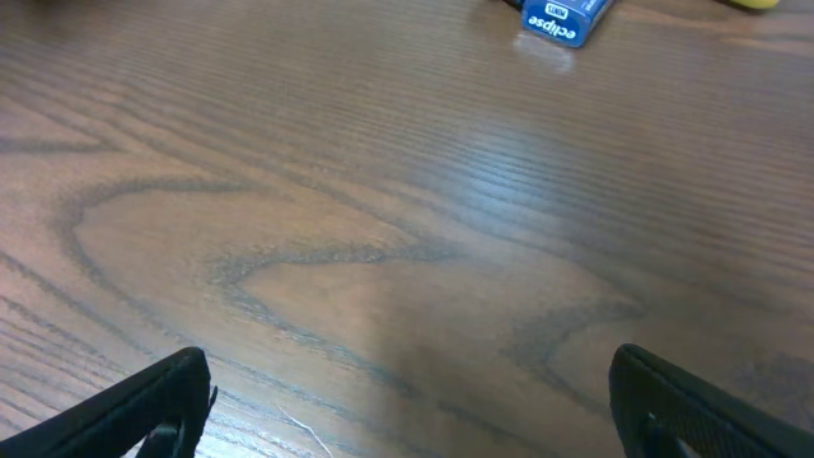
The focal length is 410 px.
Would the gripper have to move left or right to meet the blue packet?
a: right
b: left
a
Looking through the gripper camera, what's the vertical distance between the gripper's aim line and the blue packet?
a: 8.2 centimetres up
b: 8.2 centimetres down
a
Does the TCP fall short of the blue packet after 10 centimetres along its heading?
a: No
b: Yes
b
